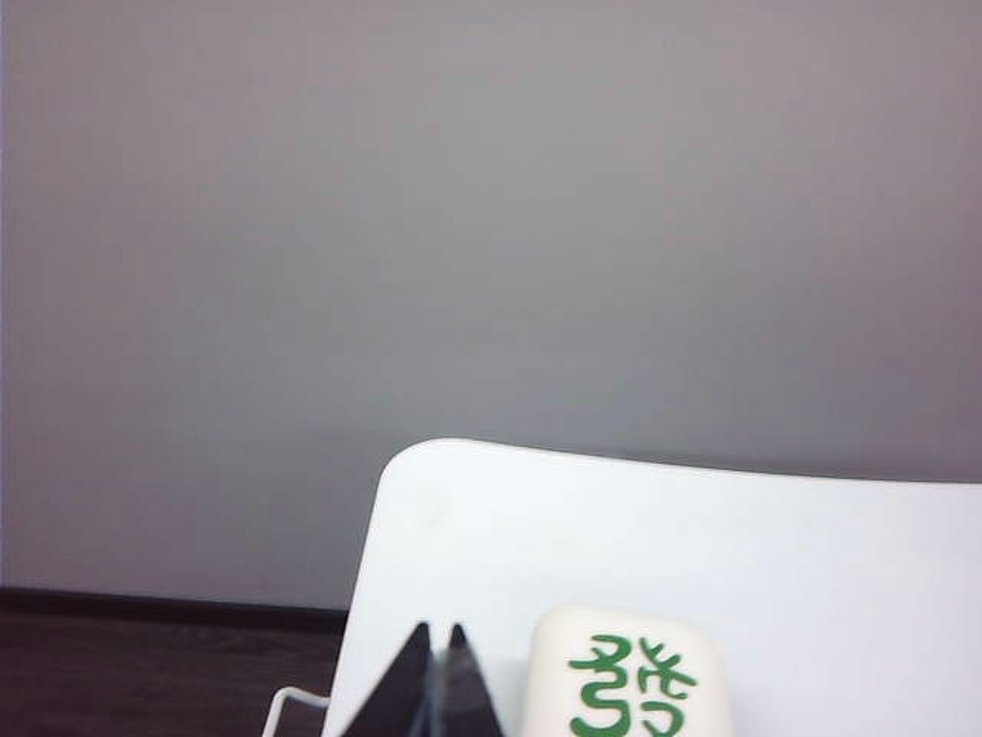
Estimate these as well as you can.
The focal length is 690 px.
The foam mahjong sits on which side of the fingers, left or right?
a) right
b) left
a
Looking at this photo, what's the depth of the foam mahjong?
a) 277 millimetres
b) 127 millimetres
a
vertical offset, wrist-cam image, gripper line to the foam mahjong
a) 164 millimetres up
b) 164 millimetres down
b
